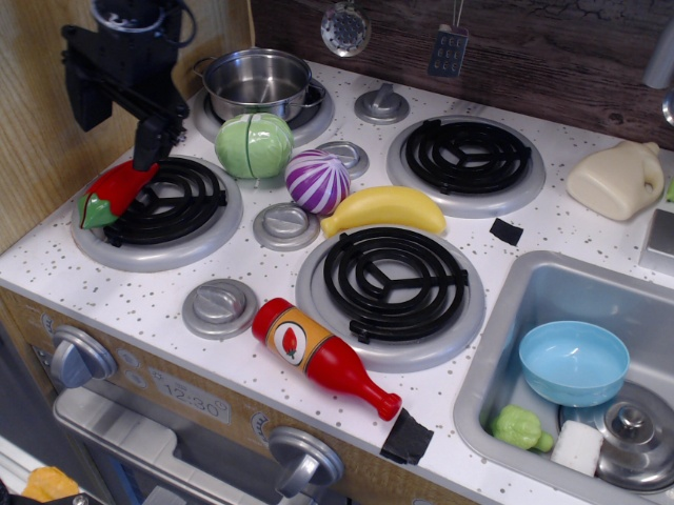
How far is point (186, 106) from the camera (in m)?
0.41
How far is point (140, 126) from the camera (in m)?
0.41
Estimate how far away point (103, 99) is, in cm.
45.2
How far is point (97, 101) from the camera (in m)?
0.45
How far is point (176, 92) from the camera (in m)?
0.41
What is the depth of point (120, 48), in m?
0.38
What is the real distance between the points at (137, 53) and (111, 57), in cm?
2.0
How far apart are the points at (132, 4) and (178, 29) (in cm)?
5.0
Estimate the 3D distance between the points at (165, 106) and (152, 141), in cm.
2.8
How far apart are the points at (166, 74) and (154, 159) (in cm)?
6.3
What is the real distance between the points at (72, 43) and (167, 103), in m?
0.08
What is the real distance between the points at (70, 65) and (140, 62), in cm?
5.9
